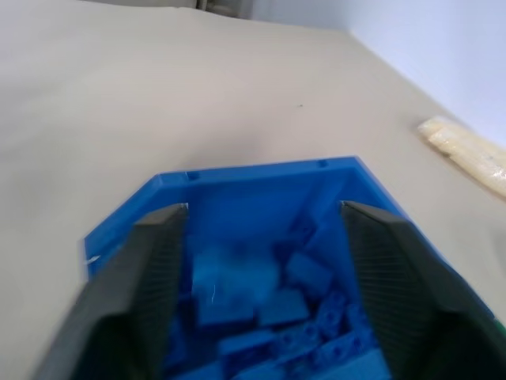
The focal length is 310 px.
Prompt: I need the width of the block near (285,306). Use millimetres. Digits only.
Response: 19

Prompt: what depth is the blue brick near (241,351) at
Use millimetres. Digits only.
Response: 168

